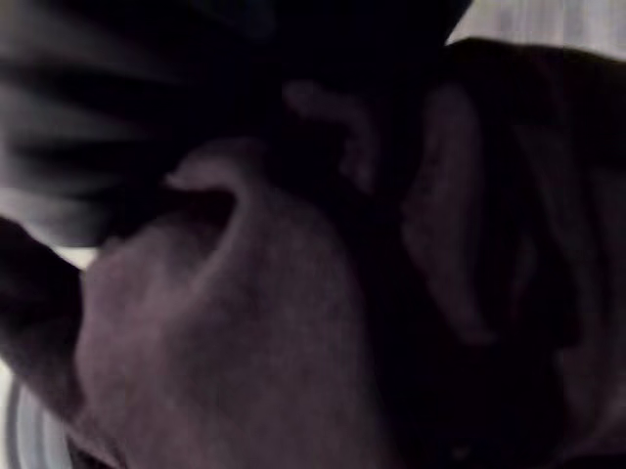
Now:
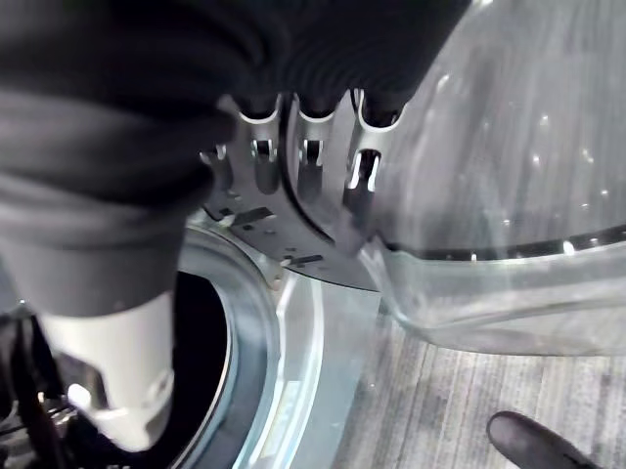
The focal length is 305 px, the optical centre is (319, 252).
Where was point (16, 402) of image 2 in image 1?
out of view
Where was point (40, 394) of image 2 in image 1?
out of view
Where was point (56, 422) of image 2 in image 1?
out of view
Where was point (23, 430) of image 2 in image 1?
out of view
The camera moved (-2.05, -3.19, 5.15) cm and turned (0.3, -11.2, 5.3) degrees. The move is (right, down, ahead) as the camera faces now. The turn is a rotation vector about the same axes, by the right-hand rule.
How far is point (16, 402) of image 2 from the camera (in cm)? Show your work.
In image 1: out of view, so can't triangulate
Depth: about 53.3 cm
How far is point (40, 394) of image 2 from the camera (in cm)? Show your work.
In image 1: out of view, so can't triangulate
Depth: about 55.8 cm
